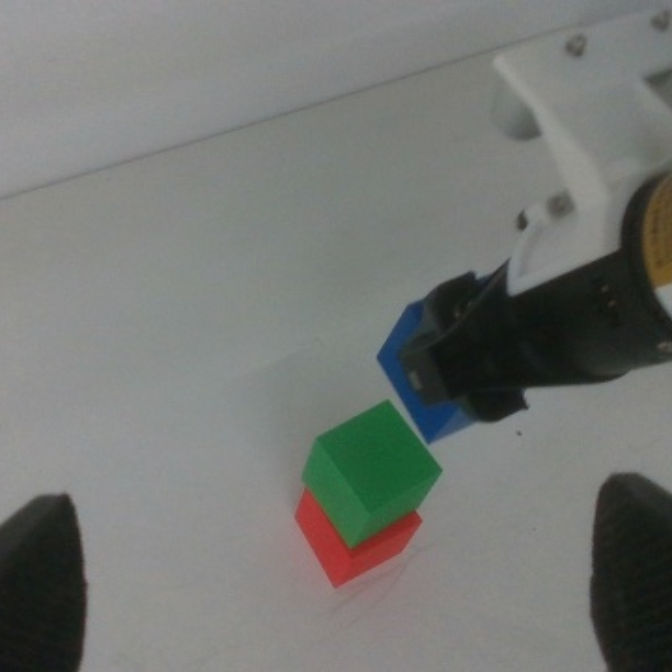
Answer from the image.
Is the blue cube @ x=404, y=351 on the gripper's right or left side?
Right.
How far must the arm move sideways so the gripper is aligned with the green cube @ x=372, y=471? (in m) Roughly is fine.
Right by 0.02 meters.
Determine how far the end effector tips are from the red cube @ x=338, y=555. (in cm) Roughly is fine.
Approx. 37 centimeters.
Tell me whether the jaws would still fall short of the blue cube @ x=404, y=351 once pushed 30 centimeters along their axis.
No.
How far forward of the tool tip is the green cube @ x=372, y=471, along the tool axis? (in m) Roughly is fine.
Approx. 0.27 meters.
